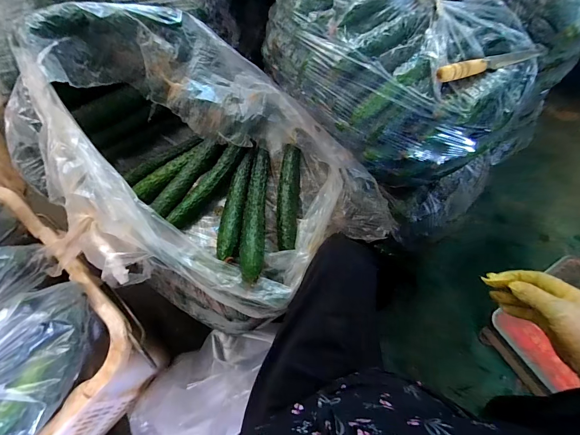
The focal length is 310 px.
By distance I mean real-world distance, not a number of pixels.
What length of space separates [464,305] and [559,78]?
62.2 cm

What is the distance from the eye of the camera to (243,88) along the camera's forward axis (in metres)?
0.608

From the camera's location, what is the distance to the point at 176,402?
1.971 ft

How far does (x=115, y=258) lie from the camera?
0.447 m

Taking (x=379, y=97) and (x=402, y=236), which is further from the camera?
(x=402, y=236)

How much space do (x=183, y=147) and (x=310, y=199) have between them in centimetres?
27.4

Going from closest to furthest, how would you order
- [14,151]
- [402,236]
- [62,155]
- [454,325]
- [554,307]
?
[554,307] < [62,155] < [14,151] < [402,236] < [454,325]

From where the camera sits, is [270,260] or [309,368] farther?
[270,260]

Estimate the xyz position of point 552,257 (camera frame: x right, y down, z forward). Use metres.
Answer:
(0.792, 0.120, 0.934)

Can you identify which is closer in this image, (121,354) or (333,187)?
(121,354)

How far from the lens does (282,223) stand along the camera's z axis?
56.6 centimetres

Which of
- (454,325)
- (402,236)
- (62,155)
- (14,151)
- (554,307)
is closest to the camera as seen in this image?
(554,307)

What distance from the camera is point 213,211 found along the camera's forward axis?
0.572 metres

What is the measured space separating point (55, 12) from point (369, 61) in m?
0.483

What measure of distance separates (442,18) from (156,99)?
51.8 centimetres

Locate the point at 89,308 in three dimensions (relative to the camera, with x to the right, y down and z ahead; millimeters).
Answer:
(-319, 144, 491)

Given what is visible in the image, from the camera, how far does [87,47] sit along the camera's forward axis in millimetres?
483

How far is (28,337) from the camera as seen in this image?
438 mm

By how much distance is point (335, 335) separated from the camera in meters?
0.440

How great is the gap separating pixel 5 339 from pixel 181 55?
537mm

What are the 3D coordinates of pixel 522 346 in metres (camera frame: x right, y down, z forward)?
(0.565, 0.313, 0.753)

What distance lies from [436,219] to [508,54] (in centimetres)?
33.2

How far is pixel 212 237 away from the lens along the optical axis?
21.27 inches
